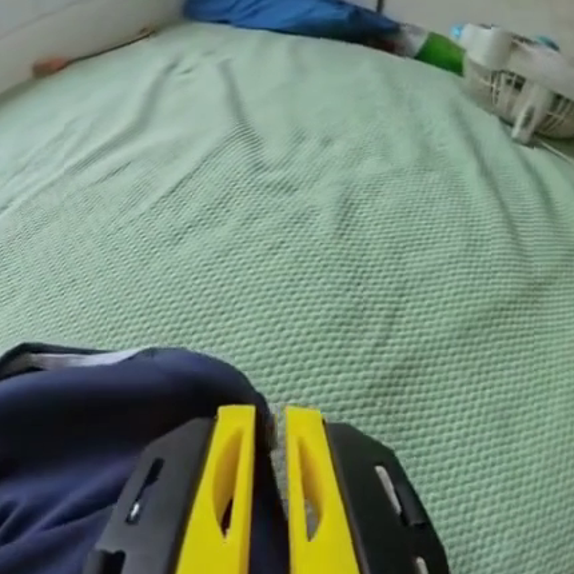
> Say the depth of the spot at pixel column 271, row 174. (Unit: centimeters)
42.5 cm
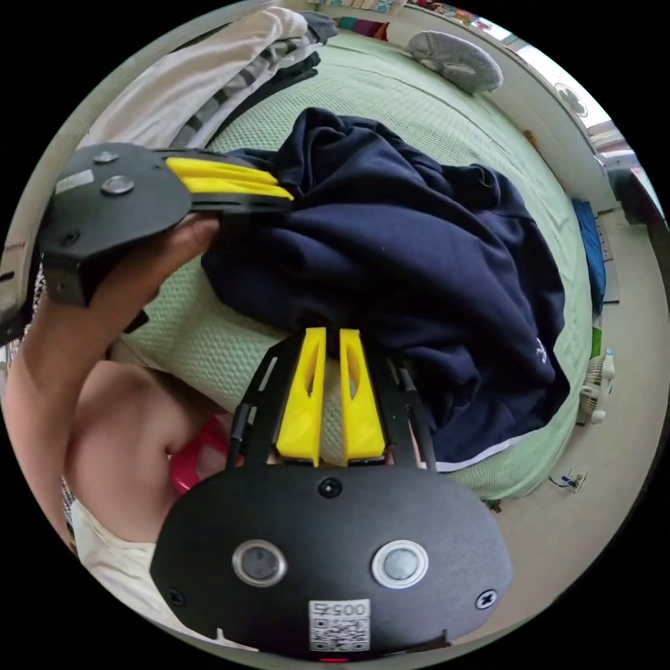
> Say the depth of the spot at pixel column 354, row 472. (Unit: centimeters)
4.8 cm
